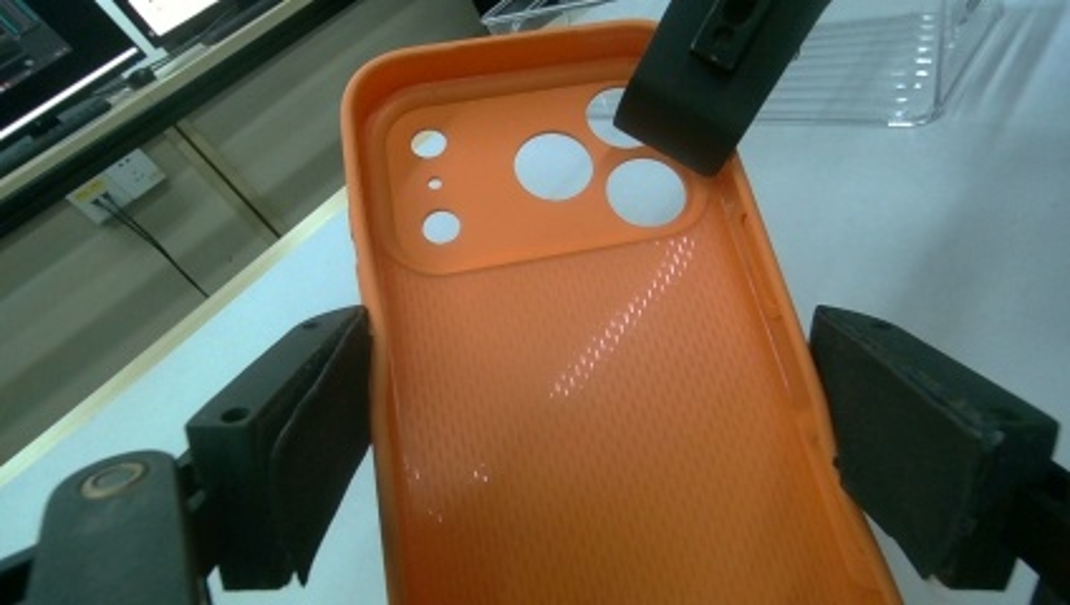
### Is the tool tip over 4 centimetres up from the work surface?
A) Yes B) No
A

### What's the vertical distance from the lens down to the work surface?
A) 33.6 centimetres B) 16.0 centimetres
B

